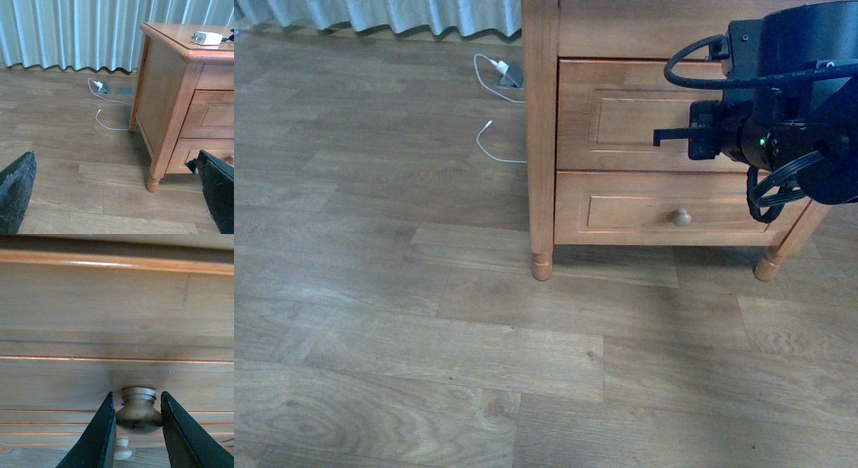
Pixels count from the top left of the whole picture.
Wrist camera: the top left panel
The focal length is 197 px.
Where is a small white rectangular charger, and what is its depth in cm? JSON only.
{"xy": [207, 37], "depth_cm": 42.2}
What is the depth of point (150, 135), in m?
0.713
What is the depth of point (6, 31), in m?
1.563
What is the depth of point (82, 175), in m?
0.783
